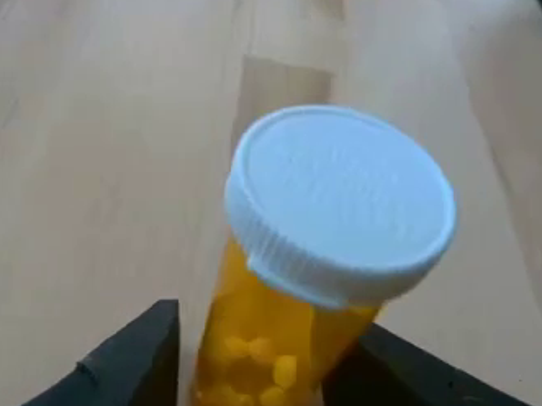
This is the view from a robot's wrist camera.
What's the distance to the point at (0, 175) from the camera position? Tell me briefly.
13.0 centimeters, roughly.

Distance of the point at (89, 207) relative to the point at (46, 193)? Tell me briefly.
Roughly 1.2 centimeters in a straight line.

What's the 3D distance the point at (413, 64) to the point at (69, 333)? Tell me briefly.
Around 16.1 centimeters.

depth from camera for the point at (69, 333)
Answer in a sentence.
It's about 10.7 centimeters away.

